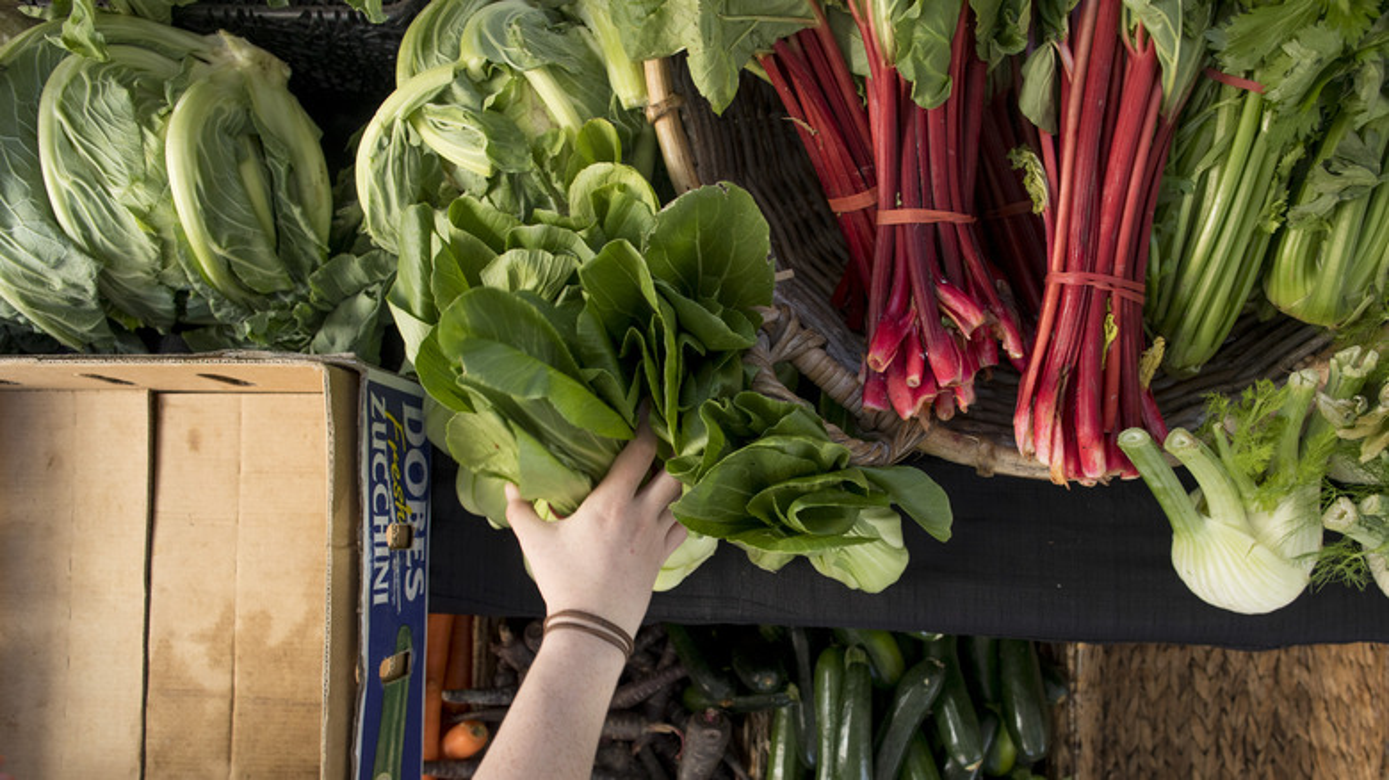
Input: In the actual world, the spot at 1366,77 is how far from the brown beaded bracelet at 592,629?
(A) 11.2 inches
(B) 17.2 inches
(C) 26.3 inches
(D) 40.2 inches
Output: (C) 26.3 inches
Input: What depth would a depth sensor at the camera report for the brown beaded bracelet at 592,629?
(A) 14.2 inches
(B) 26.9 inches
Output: (B) 26.9 inches
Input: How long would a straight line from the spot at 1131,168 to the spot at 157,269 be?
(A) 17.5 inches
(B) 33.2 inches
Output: (B) 33.2 inches
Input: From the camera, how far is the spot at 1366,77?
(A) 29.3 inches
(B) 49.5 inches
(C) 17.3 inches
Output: (A) 29.3 inches
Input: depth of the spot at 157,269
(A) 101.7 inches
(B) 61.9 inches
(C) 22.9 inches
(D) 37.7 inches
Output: (D) 37.7 inches
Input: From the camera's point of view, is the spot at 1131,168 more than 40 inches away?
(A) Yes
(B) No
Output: (B) No
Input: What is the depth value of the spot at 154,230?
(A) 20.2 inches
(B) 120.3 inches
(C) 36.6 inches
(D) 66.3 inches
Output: (C) 36.6 inches
